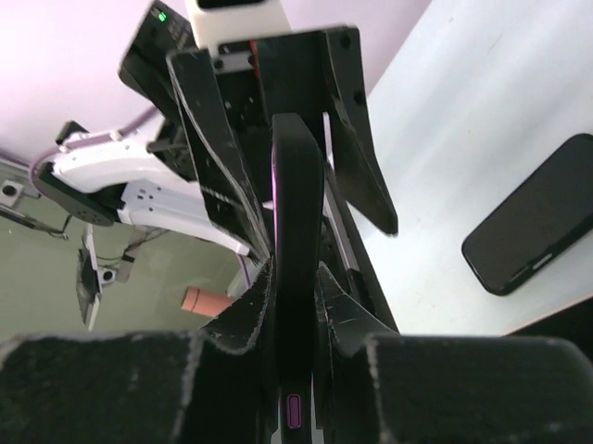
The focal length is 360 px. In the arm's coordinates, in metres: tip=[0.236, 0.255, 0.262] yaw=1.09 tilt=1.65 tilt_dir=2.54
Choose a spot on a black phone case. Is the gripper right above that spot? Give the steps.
Black phone case: pixel (513, 281)
Going straight down, the gripper lands: right of the image
Offset right in the image ≈ -0.016 m
Offset up in the image ≈ 0.099 m
Image right, in the arm's axes = (cos(yaw), sin(yaw)) = (cos(1.09), sin(1.09)) = (0.462, 0.887)
Image up, in the arm's axes = (-sin(yaw), cos(yaw)) = (-0.887, 0.462)
Move = offset right · image right + offset up · image up = -0.016 · (0.462, 0.887) + 0.099 · (-0.887, 0.462) = (-0.095, 0.032) m
Target = tip + move = (0.236, 0.255) + (-0.095, 0.032) = (0.141, 0.287) m
Distance to move = √((-0.095)² + 0.032²) = 0.100 m
Lined up (within 0.02 m)? 0.100 ≥ 0.02, so no
